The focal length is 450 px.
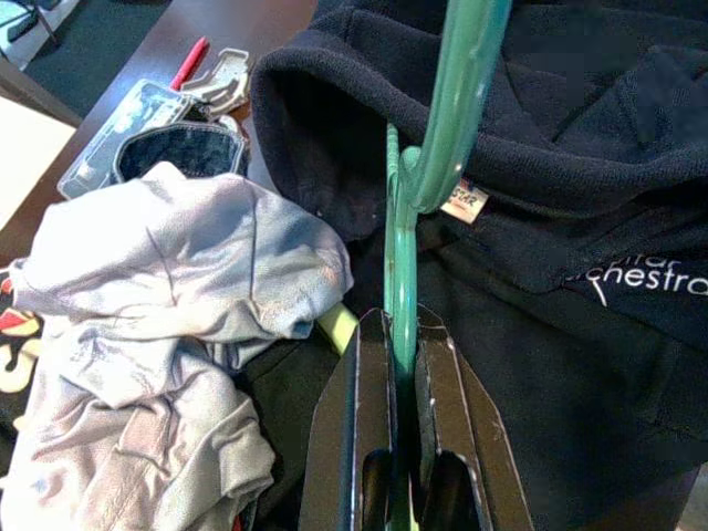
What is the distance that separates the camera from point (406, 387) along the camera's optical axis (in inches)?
3.25

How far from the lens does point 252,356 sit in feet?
0.726

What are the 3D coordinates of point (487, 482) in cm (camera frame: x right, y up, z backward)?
(1.8, -3.0, -6.2)

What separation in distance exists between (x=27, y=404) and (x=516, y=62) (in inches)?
11.84

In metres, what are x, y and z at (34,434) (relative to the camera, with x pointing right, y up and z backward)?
(-0.140, -0.074, -0.194)

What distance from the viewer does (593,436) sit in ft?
0.708

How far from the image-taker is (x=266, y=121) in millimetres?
225

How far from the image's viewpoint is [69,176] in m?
0.483

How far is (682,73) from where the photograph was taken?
0.648 ft

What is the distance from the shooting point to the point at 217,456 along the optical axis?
0.186 m

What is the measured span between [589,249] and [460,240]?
0.217ft

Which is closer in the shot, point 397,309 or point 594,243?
point 397,309

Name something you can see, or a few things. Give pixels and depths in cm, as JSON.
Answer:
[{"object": "light grey shirt", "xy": [167, 321], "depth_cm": 20.5}]

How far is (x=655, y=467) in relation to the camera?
20.5 cm

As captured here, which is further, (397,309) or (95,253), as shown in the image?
(95,253)

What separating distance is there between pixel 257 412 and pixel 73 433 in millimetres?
77

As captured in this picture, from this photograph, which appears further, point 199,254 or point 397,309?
point 199,254

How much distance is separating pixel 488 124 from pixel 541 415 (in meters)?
0.149
